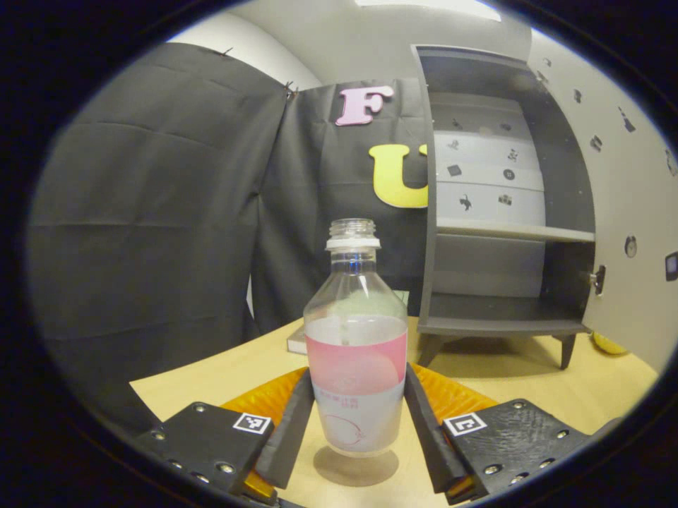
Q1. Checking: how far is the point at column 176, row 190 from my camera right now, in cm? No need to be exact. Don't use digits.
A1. sixty-three centimetres

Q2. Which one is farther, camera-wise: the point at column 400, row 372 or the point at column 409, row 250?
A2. the point at column 409, row 250

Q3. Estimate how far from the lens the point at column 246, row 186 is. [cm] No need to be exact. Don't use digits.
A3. ninety-one centimetres

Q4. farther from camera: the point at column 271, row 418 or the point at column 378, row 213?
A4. the point at column 378, row 213

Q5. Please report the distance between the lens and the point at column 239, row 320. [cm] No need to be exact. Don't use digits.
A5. ninety-one centimetres

